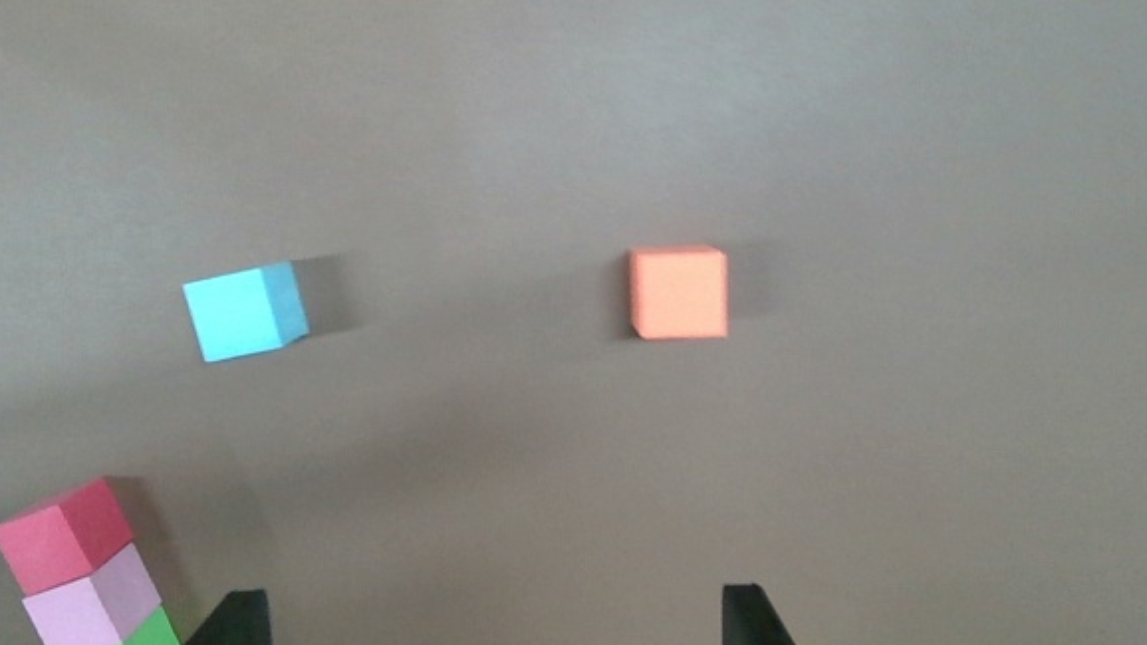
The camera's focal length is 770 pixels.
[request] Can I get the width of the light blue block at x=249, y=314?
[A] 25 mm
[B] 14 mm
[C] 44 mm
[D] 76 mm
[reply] [D] 76 mm
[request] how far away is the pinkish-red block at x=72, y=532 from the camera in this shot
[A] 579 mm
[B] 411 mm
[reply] [A] 579 mm
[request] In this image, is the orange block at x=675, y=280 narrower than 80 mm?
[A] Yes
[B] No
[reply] [A] Yes
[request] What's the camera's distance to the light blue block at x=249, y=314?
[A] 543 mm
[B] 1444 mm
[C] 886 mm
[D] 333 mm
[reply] [A] 543 mm
